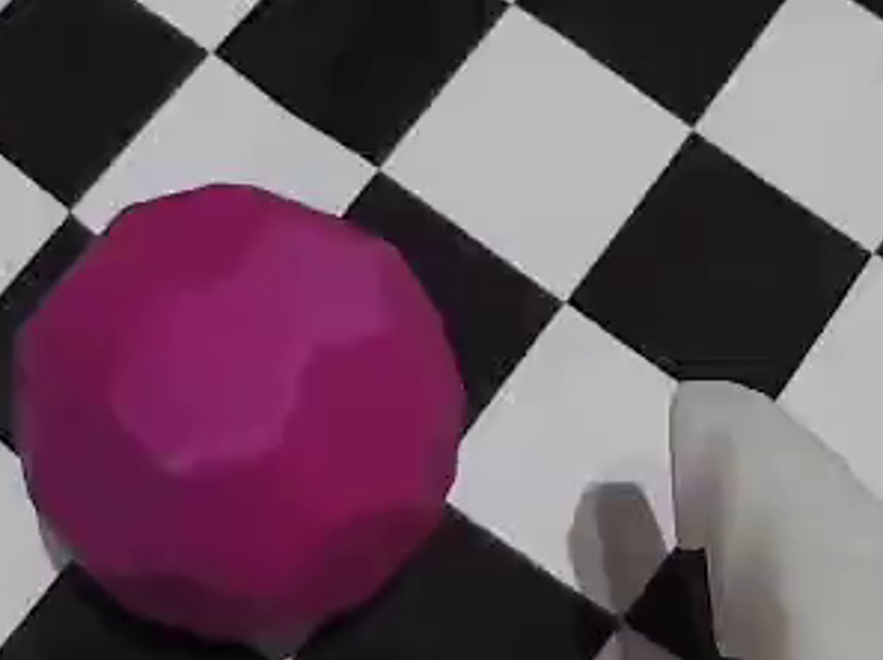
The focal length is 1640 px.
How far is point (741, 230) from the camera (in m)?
0.145
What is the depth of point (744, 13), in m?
0.153
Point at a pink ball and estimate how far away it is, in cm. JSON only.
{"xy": [236, 376], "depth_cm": 10.5}
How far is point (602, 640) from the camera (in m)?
0.130
